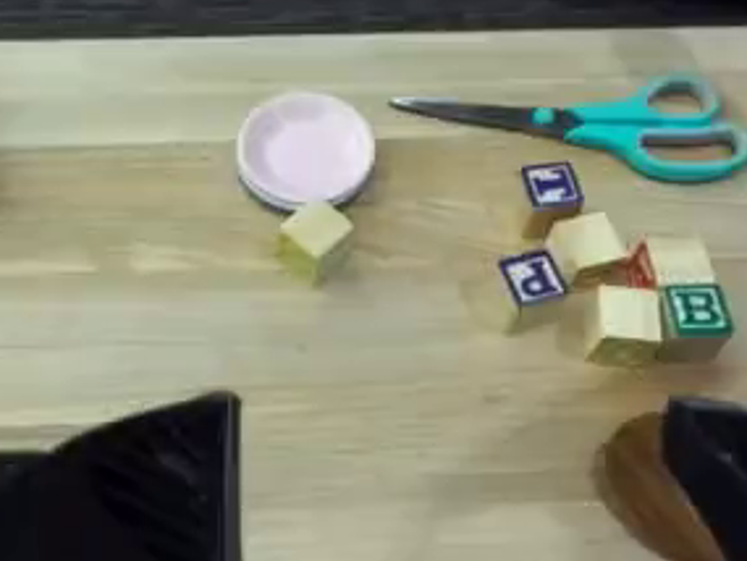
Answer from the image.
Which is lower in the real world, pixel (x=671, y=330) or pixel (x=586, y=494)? pixel (x=586, y=494)
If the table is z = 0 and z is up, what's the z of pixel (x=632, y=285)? 1.6 centimetres
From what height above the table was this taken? 45.0 centimetres
